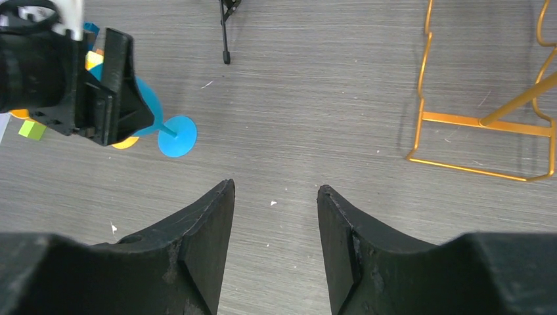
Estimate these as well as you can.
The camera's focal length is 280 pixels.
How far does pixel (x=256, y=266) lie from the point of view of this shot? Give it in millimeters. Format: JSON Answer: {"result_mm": 412}
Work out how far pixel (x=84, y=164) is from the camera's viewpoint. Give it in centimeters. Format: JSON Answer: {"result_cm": 51.8}
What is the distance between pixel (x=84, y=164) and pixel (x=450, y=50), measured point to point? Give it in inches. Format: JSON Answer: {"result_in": 25.6}
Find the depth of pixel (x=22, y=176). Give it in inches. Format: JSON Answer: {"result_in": 21.3}
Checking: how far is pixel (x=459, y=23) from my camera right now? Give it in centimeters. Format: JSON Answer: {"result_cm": 43.2}
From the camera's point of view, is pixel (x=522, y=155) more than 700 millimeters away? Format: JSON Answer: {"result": false}
